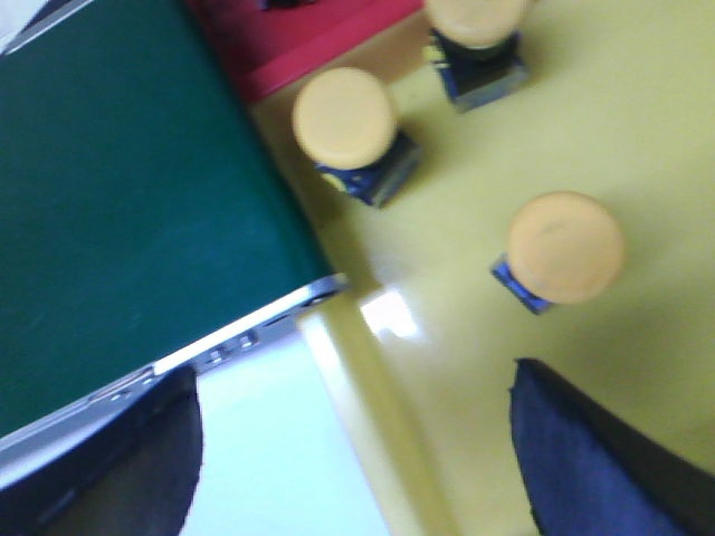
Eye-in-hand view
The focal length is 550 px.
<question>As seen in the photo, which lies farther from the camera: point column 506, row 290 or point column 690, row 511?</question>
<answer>Point column 506, row 290.</answer>
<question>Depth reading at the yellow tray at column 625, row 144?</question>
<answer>25.6cm.</answer>
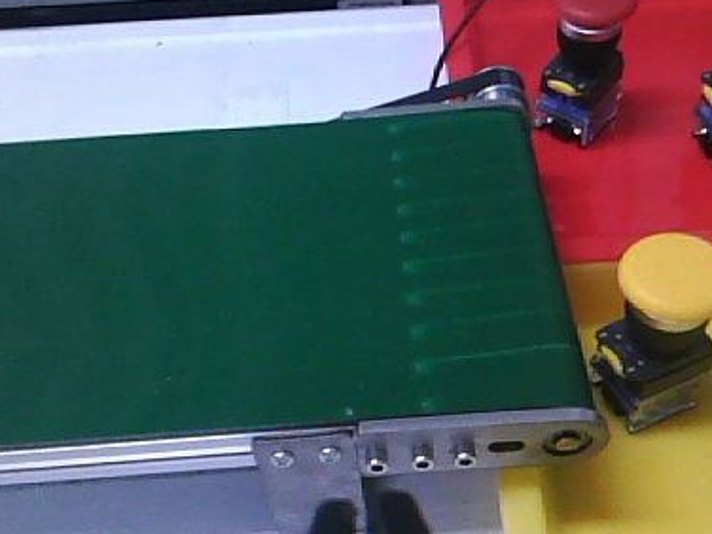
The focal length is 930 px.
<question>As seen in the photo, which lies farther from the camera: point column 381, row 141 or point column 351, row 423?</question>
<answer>Point column 381, row 141.</answer>
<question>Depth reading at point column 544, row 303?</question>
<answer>32.0cm.</answer>
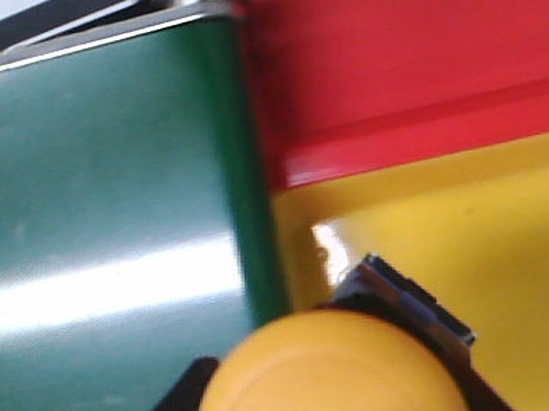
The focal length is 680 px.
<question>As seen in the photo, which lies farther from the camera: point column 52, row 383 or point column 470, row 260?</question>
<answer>Point column 470, row 260.</answer>
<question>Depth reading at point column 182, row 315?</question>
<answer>21.7cm.</answer>
